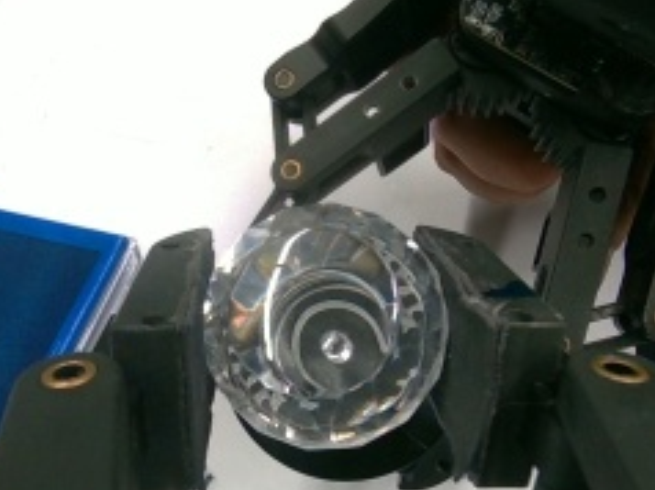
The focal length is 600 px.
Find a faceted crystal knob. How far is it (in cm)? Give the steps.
Position in the image: (326, 315)
Edge pixels: (324, 205), (324, 447)
Size in pixels = 447 - 205 = 242 px
True size ≈ 3.6 cm
Distance from the camera = focal length × true size / size in pixels = 600 × 3.6 / 242 = 8.9 cm
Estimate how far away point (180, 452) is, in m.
0.083
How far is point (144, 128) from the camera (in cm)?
28.4
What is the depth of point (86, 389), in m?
0.073
